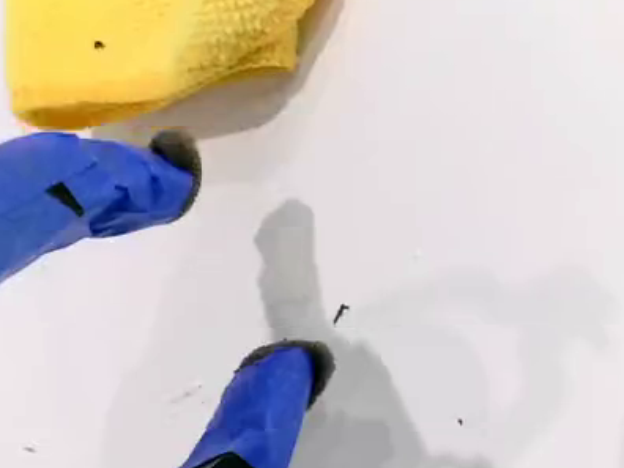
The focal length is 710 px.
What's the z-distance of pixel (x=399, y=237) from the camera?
Roughly 17.2 cm
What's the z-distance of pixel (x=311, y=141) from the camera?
Roughly 18.8 cm
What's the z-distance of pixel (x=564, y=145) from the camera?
Roughly 15.0 cm
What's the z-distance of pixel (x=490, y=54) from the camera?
Roughly 15.8 cm
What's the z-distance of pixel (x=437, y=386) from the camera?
Roughly 16.7 cm
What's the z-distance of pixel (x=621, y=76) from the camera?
Roughly 14.2 cm
